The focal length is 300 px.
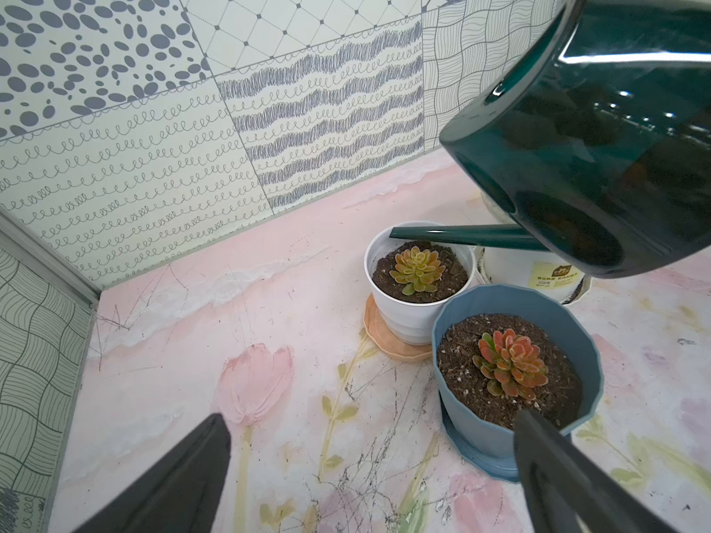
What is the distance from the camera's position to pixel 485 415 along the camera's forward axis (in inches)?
10.06

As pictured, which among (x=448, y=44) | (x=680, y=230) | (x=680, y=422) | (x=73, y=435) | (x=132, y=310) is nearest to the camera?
(x=680, y=230)

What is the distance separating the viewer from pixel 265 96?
1.830 ft

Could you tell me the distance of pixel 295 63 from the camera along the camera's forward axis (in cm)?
54.4

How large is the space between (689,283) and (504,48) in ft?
1.984

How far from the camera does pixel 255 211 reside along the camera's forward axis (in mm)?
683

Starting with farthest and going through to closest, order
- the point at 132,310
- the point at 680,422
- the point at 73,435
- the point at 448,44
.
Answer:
the point at 448,44 > the point at 132,310 > the point at 73,435 > the point at 680,422

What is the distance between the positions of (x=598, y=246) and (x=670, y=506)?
0.263m

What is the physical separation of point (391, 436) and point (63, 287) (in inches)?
25.76

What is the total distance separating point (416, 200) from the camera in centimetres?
62.2

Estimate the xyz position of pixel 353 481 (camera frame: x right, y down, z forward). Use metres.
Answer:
(-0.001, 0.217, 0.328)

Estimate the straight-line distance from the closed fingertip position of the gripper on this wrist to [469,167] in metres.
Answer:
0.183

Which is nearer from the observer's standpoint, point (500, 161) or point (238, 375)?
point (500, 161)

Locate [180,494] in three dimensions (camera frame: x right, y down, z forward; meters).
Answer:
(-0.042, 0.052, 0.076)

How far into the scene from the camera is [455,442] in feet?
1.036

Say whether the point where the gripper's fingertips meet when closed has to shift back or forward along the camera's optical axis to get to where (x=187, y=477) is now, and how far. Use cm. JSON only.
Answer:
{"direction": "back", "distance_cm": 1.7}

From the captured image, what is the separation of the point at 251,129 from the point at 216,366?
405 mm

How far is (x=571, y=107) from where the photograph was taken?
0.157m

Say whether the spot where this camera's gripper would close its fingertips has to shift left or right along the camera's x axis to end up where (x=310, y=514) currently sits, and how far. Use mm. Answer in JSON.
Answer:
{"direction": "left", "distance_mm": 51}

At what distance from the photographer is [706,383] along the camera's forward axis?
31.4cm

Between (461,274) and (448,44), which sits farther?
(448,44)

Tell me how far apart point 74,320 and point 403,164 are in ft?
2.473

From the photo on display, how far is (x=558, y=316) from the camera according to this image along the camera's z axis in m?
0.274

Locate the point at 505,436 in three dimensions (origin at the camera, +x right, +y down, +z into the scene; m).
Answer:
(0.113, 0.119, 0.221)

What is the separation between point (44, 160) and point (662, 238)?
29.95 inches

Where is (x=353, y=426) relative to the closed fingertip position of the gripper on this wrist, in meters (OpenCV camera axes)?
(-0.006, 0.130, 0.267)

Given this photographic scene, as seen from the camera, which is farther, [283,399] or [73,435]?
[73,435]
